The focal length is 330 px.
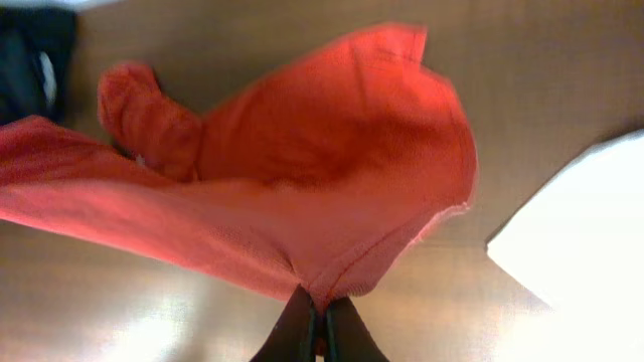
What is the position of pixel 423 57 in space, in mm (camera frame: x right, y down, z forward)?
(132, -155, 413)

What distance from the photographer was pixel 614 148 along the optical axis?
13.48 inches

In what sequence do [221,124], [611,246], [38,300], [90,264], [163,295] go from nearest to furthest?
[611,246] < [221,124] < [163,295] < [90,264] < [38,300]

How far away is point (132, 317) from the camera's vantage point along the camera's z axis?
0.548m

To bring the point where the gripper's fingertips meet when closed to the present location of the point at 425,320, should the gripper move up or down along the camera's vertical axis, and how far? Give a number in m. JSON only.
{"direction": "down", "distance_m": 0.141}

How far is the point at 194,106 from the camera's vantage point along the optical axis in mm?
516

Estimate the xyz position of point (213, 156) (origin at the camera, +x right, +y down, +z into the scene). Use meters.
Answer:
(-0.157, -0.035, 0.488)

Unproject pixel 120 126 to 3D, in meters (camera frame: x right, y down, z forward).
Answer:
(-0.324, -0.087, 0.528)

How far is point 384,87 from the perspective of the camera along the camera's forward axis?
0.418m

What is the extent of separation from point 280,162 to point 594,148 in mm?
371

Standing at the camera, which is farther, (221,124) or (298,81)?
(221,124)

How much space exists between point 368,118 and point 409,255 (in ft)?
0.603

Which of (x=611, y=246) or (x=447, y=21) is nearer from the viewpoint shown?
(x=611, y=246)

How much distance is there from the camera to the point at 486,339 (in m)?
0.386

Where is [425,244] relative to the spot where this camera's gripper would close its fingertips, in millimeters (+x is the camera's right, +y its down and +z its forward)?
(133, 47, 315)

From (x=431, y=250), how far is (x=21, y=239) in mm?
758

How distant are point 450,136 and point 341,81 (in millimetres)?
155

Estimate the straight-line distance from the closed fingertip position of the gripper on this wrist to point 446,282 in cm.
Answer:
35.6

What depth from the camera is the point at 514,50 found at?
382 mm

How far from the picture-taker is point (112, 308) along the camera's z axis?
561mm

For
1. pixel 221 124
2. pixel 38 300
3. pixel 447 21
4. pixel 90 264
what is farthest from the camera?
pixel 38 300

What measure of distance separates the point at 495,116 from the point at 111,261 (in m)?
0.638

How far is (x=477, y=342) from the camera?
0.389 meters

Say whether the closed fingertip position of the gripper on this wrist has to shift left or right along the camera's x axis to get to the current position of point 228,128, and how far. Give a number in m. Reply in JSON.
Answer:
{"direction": "left", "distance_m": 0.133}

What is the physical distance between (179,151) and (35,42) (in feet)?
1.090

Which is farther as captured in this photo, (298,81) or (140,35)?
(140,35)

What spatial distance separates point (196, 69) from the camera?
51.6 centimetres
